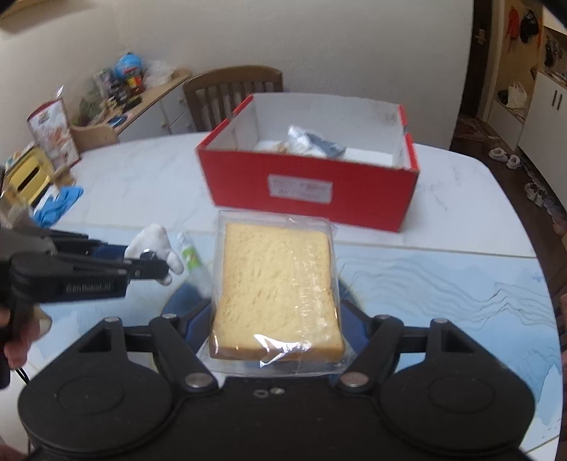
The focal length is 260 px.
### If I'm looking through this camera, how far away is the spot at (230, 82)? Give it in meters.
1.002

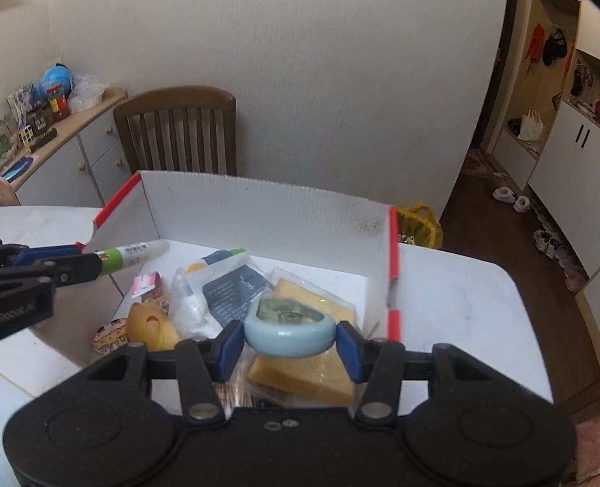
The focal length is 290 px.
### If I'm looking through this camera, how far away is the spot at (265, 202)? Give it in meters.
0.296

